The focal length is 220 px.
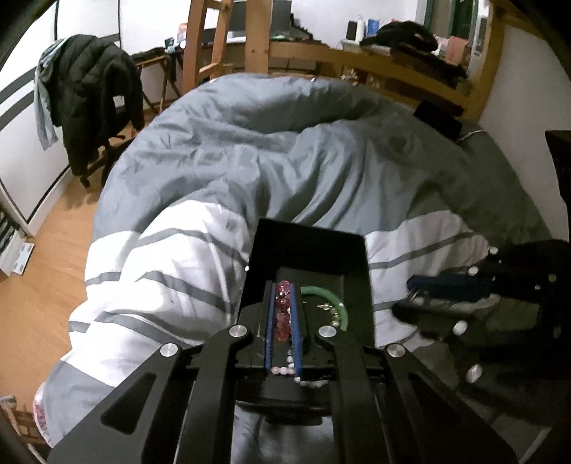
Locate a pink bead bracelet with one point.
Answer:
[283,313]

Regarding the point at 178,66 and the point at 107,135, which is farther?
the point at 178,66

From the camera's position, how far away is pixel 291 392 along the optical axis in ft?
0.581

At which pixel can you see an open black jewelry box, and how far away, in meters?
(314, 246), 0.242 meters

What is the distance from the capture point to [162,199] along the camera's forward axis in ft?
0.759

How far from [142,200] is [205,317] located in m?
0.163

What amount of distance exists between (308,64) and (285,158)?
5.904 ft

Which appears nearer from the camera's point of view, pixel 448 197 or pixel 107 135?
pixel 448 197

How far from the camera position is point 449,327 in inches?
3.34

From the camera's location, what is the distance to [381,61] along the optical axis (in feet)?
2.052

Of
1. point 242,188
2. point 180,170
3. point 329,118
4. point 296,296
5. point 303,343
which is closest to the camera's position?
point 303,343

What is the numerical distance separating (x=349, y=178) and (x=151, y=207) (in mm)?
291

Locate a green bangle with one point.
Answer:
(330,297)

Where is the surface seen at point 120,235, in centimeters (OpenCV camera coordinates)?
(-17.2, -0.2, 18.6)

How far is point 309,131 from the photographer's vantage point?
403 millimetres

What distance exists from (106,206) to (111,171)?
8.9cm

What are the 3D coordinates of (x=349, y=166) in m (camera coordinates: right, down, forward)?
(0.109, -0.118, 0.341)

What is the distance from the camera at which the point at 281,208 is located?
0.277 metres

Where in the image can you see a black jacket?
[92,97]

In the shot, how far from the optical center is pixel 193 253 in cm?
17.0

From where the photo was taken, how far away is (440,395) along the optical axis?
0.041 metres
